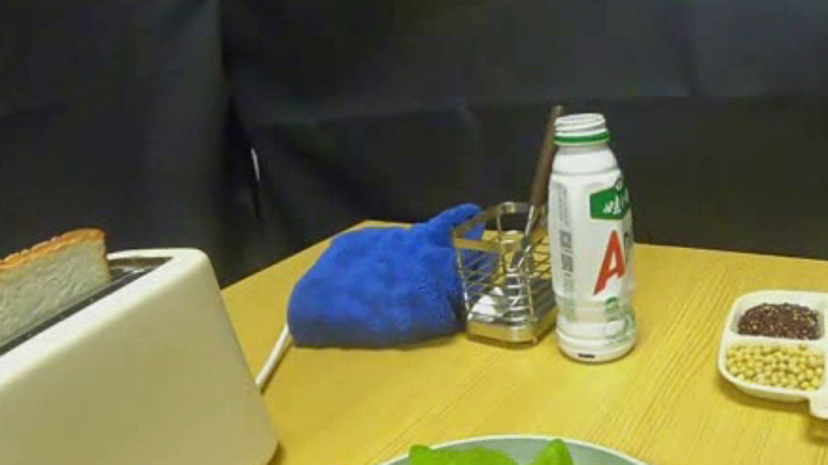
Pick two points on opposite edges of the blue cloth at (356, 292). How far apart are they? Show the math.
Actual span ≈ 15.9 cm
Edges: (286, 308), (456, 270)
Span in the image = sqrt((456 - 286)^2 + (308 - 270)^2) = 174 px
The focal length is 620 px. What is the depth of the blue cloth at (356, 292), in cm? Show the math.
Depth = focal length * actual span / span in the image = 620 * 15.9 / 174 = 56.7 cm
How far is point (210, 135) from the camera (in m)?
1.063
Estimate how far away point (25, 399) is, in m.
0.212
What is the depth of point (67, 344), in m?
0.236
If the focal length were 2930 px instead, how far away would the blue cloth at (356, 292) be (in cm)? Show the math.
Depth = focal length * actual span / span in the image = 2930 * 15.9 / 174 = 267.7 cm
